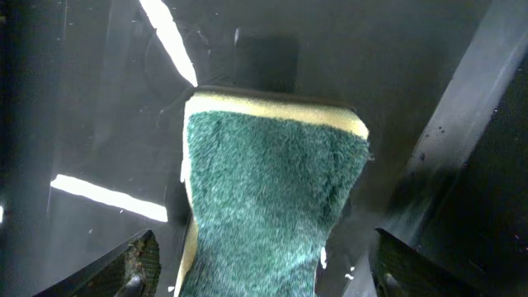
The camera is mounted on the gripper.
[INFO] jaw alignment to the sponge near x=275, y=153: right by 0.00 metres, then up by 0.04 metres
